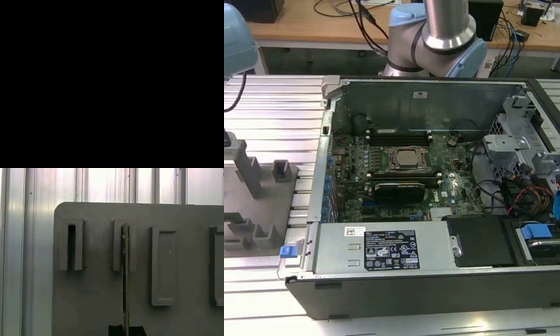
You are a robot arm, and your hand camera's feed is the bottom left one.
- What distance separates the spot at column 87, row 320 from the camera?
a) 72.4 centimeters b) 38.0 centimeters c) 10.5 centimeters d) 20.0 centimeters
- d
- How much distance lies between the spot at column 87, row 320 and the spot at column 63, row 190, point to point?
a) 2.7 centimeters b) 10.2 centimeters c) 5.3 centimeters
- b
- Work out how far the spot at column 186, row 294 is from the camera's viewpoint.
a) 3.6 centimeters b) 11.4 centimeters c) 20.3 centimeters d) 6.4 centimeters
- c
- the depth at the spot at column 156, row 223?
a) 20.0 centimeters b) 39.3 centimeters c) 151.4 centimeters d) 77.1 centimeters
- a
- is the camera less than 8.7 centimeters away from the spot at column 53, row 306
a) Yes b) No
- b
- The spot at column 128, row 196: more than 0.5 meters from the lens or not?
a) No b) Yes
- a
